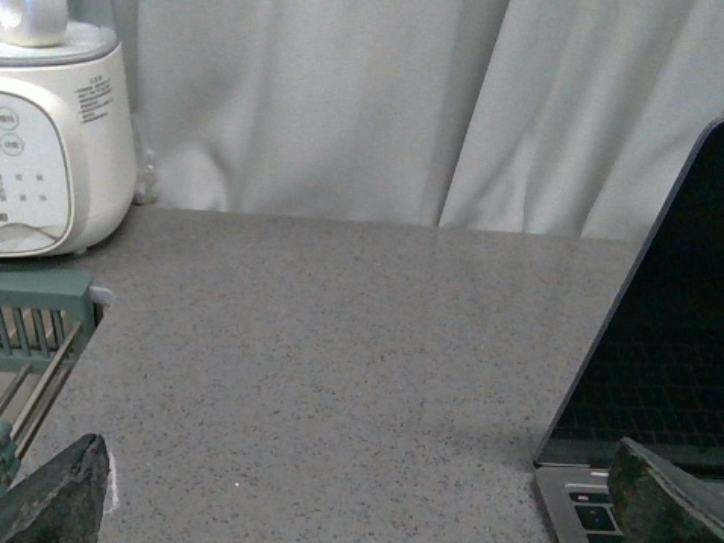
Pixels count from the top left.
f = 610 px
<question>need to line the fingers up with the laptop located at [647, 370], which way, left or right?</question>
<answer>right</answer>
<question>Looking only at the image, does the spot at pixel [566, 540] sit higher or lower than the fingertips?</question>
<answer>lower</answer>
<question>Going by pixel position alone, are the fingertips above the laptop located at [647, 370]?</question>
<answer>no</answer>
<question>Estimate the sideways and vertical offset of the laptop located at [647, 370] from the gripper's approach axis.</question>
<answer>right 16.6 centimeters, down 9.6 centimeters</answer>
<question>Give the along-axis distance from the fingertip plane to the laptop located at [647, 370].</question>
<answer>17.6 centimeters</answer>
